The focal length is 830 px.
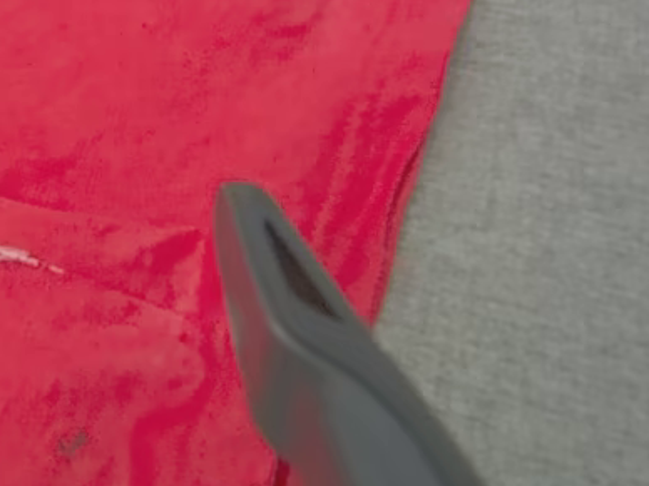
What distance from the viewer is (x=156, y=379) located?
6.52 inches

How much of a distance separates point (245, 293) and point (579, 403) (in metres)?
0.103

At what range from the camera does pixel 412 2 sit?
222 mm

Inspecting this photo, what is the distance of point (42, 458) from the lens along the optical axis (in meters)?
0.156

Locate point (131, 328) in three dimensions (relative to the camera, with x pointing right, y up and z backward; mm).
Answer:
(-39, -18, -170)

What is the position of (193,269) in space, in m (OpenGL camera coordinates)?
(-0.028, -0.006, -0.179)

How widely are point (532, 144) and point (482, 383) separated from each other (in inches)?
2.37

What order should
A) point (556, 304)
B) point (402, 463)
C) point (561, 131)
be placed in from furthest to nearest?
point (561, 131)
point (556, 304)
point (402, 463)

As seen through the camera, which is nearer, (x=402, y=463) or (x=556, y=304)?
(x=402, y=463)

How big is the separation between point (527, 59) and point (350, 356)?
0.155 metres

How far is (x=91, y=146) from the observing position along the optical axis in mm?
194

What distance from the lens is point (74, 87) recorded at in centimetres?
20.3

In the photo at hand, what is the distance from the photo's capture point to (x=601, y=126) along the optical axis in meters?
0.213

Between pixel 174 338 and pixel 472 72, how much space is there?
0.335 ft

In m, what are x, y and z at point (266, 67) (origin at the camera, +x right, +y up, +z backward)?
(-0.014, 0.044, -0.210)

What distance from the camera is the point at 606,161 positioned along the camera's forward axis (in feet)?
0.684

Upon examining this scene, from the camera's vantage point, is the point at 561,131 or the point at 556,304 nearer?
the point at 556,304

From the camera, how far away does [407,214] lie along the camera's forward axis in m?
0.197

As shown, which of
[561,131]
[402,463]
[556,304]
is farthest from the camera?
[561,131]

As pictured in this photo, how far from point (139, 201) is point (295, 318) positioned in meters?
0.107

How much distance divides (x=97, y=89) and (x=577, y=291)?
0.116 meters

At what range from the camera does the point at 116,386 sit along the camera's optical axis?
0.164 meters
